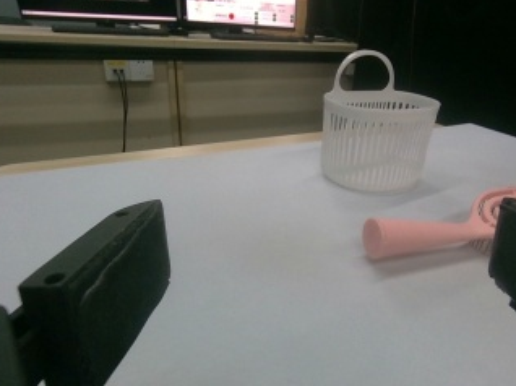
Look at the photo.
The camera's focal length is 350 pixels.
Question: How wide does the basket near 378,122 measure?
Answer: around 12.0cm

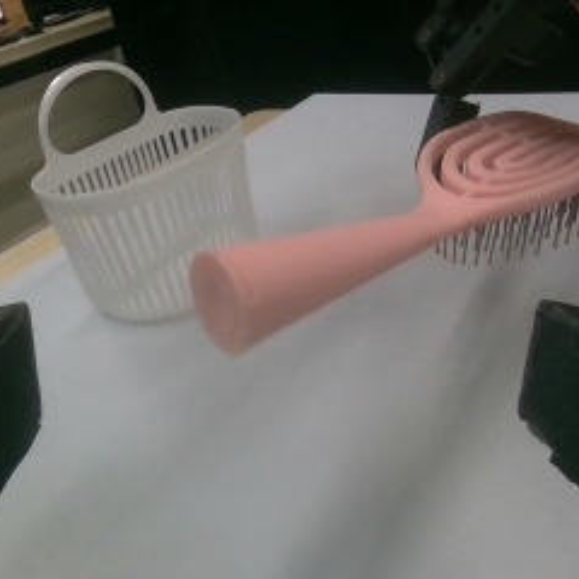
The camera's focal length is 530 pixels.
Question: How wide does the white slotted plastic basket near 143,196 measure?
Answer: around 12.4cm

